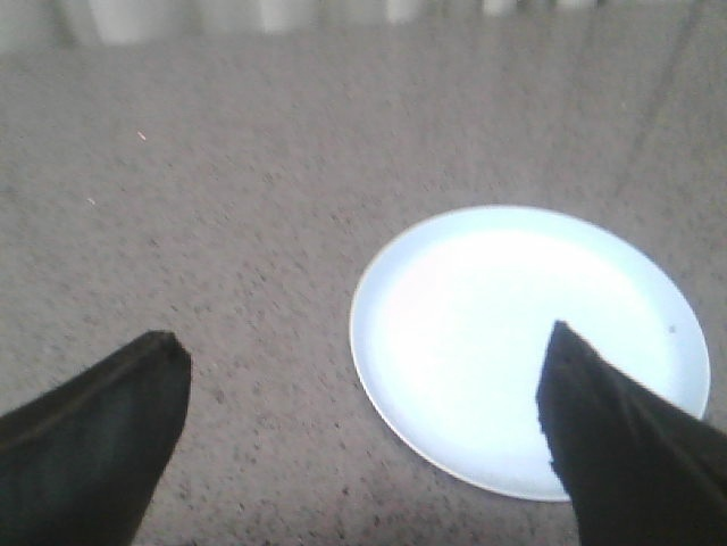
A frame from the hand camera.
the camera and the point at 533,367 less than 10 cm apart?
no
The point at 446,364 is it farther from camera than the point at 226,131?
no
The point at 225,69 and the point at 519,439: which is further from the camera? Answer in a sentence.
Out of the point at 225,69 and the point at 519,439, the one further from the camera is the point at 225,69.
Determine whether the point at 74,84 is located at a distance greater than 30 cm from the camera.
yes
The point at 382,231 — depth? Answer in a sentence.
The point at 382,231 lies at roughly 37.7 cm from the camera.
